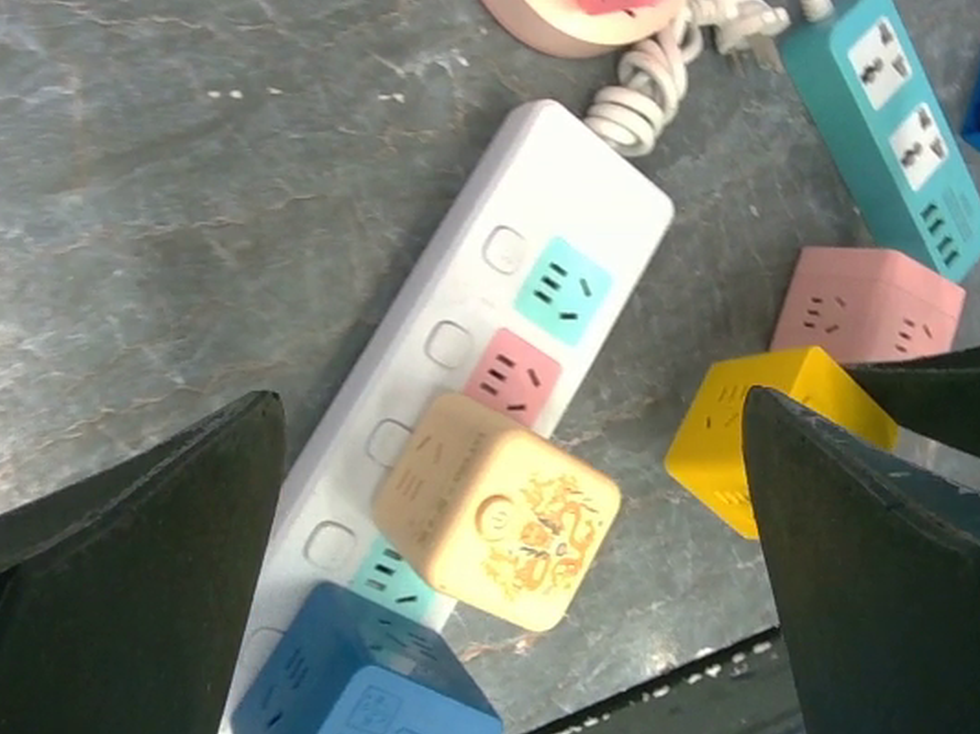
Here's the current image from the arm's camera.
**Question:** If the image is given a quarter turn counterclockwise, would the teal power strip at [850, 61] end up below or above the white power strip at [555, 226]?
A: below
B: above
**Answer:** B: above

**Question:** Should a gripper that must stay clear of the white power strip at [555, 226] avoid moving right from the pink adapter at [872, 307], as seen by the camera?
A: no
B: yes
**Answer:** A: no

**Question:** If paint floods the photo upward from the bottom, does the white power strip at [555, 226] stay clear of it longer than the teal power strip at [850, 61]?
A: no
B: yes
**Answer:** A: no

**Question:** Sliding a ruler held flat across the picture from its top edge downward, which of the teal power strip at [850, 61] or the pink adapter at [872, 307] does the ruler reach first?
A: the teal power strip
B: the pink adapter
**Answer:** A: the teal power strip

